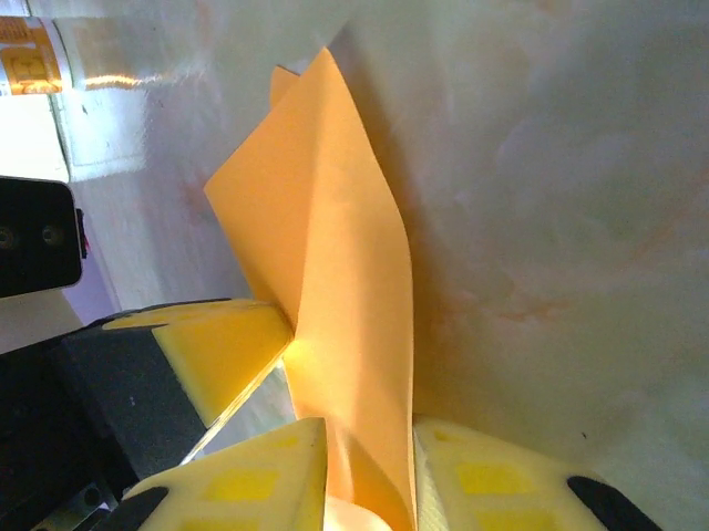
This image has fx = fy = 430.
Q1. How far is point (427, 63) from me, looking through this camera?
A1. About 0.076 m

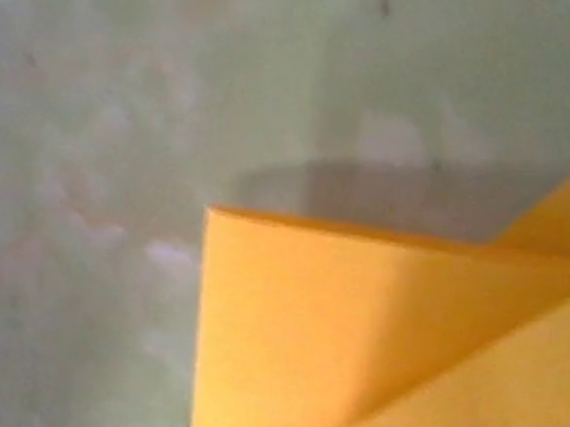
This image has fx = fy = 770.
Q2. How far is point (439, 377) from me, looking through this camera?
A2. About 0.119 m

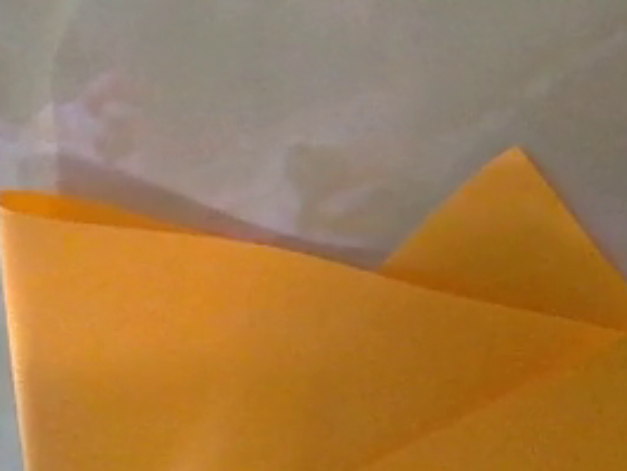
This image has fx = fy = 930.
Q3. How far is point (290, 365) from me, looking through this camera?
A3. About 0.085 m

